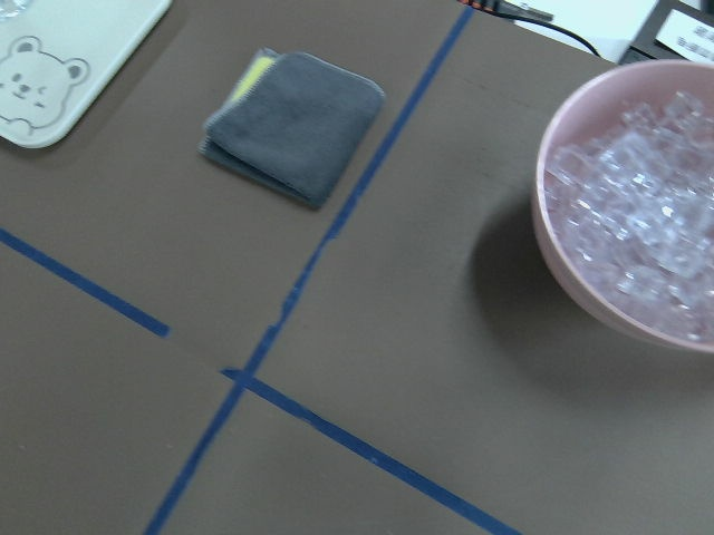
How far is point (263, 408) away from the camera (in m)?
0.383

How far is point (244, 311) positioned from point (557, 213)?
0.245 meters

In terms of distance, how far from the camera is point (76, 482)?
0.373m

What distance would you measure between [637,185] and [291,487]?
326mm

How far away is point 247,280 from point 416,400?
0.163 metres

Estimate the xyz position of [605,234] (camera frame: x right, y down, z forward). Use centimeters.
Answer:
(17.1, -2.2, 35.8)

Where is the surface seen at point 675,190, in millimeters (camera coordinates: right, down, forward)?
(224, -54, 363)

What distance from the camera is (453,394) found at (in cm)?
38.1

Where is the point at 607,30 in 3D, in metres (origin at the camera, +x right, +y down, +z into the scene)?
(0.280, -0.265, 0.579)

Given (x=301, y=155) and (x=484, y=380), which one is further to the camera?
(x=301, y=155)

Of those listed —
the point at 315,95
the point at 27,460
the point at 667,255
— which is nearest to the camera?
the point at 667,255

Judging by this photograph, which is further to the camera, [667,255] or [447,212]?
[447,212]

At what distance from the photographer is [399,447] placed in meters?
0.371

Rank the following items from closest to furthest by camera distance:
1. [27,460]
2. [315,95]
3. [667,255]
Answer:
[667,255], [27,460], [315,95]

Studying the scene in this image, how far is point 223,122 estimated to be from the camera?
0.445 meters

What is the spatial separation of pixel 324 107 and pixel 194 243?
16.1 cm

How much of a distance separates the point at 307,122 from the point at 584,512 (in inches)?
14.41

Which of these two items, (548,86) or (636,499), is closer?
(636,499)

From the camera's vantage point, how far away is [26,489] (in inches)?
14.66

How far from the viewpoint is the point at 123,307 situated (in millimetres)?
414

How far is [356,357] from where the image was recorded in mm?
393

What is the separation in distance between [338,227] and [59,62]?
0.325m

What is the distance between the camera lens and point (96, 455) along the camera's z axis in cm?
37.8
